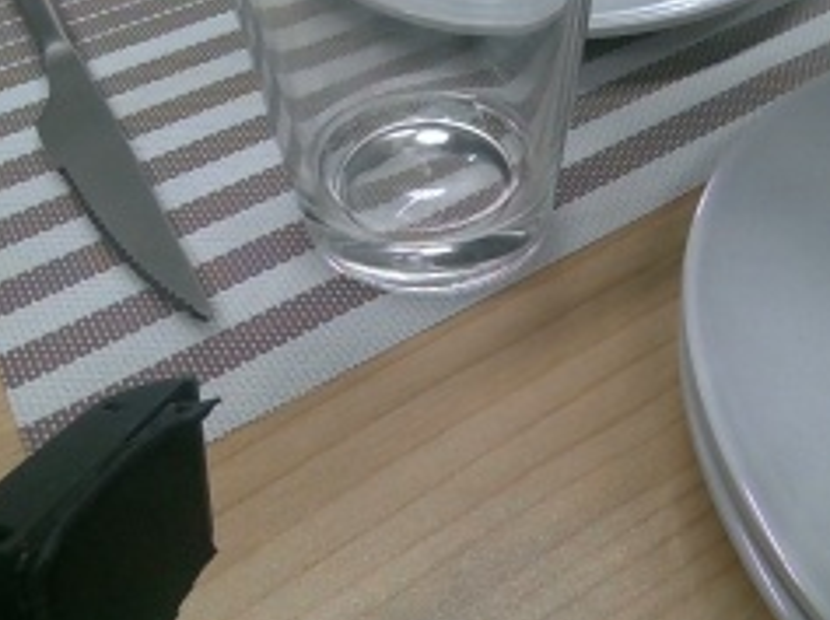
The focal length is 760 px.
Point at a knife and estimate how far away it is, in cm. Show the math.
Pixel: (78, 131)
Endpoints: (51, 153), (113, 120)
Size in pixels = sqrt((113 - 51)^2 + (153 - 120)^2) = 70 px
True size: about 1.9 cm
Depth = focal length * true size / size in pixels = 760 * 1.9 / 70 = 20.6 cm
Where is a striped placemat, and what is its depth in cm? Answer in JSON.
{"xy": [89, 338], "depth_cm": 17.6}
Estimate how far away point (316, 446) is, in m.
0.16
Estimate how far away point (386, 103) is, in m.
0.14
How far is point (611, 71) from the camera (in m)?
0.23
